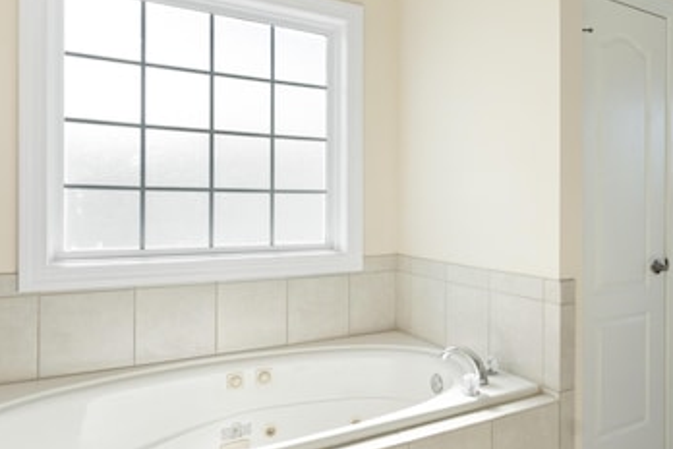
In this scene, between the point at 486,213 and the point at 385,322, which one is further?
the point at 385,322

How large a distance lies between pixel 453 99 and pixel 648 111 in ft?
2.96

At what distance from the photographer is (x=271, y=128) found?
2839 millimetres

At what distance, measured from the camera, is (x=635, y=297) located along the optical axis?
7.42 feet

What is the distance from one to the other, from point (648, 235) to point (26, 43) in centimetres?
265

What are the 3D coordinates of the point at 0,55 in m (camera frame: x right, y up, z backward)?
(-1.19, 0.62, -2.28)

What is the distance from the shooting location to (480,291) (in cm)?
230

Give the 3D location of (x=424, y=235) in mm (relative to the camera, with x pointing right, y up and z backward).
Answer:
(455, -53, -2729)

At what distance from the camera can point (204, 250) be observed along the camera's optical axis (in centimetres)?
267

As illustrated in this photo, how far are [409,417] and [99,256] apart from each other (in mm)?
1466

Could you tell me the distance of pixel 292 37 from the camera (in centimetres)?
285

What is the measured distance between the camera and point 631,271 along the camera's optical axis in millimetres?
2261

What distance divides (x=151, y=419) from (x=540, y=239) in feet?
5.43

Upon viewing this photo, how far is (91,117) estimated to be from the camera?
2510 millimetres

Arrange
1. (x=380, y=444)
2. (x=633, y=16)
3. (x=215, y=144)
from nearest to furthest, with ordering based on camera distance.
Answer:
(x=380, y=444)
(x=633, y=16)
(x=215, y=144)

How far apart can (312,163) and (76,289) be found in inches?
46.3

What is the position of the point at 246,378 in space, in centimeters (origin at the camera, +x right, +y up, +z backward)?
(-36, -65, -248)

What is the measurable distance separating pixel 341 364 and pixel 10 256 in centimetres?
135

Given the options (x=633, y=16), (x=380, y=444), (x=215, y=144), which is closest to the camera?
(x=380, y=444)

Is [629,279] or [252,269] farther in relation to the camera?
[252,269]

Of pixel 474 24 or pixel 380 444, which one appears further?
pixel 474 24

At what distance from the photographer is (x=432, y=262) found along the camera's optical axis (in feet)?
8.71

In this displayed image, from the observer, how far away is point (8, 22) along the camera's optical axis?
2279 mm
